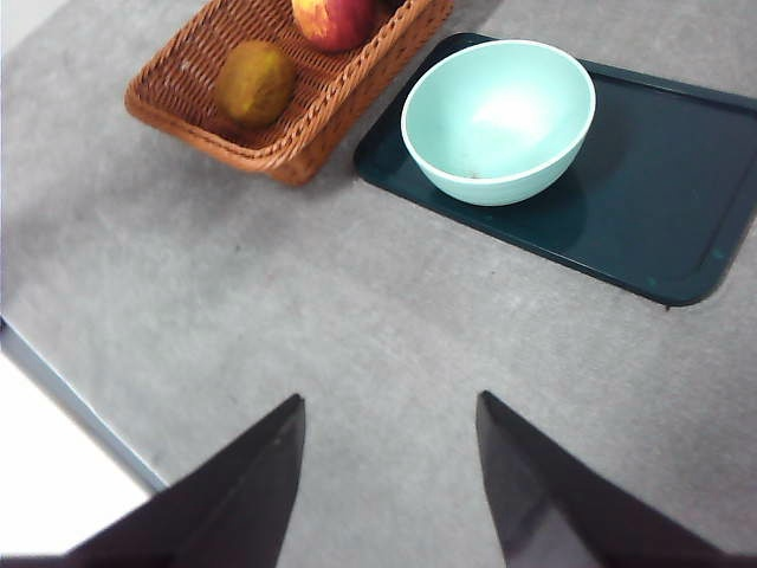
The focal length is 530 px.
the wicker basket at pixel [284, 142] z distance from camera (millimetres) = 366
end effector lateral offset to the apple at pixel [335, 18] (millimetres) = left 43
gripper lateral delta to the wicker basket at pixel [284, 142] (millimetres) = left 71
gripper approach distance the apple at pixel [335, 18] (millimetres) = 376
Fingers up or down in cam image for the apple at pixel [335, 18] = up
